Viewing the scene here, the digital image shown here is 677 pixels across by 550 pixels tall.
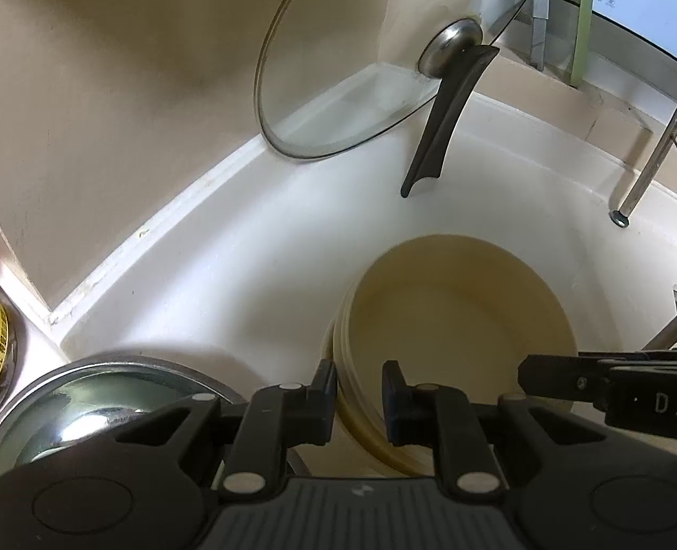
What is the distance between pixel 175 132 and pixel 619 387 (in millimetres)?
264

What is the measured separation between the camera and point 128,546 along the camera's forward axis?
4.2 cm

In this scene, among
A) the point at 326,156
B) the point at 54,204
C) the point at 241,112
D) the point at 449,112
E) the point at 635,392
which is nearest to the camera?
the point at 635,392

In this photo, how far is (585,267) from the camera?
349 millimetres

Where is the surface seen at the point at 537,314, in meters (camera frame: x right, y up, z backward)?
(0.100, -0.020, -0.182)

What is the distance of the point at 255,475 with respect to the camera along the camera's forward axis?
63 millimetres

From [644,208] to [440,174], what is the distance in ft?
0.980

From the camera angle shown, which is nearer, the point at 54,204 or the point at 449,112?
the point at 54,204

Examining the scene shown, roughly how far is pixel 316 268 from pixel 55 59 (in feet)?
0.764

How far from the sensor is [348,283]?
0.304 m

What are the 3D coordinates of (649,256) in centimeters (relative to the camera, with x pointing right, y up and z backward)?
(38.1, 2.2, -38.1)

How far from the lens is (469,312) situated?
20.3 cm

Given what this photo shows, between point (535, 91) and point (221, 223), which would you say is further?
point (535, 91)

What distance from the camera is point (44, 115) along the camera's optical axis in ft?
0.443

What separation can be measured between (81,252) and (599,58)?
62.5 centimetres

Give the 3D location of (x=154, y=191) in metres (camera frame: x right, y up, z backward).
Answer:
(-0.119, 0.053, -0.234)

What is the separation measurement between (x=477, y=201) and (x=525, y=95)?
0.170 m

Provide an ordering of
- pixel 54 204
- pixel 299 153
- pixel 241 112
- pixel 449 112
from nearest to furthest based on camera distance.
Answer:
pixel 54 204 → pixel 241 112 → pixel 449 112 → pixel 299 153

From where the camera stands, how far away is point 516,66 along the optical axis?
40.1 cm

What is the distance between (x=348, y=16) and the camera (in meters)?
0.336

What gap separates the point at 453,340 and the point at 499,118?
368 millimetres

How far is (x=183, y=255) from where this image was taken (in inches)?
10.62

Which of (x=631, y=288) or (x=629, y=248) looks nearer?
(x=631, y=288)
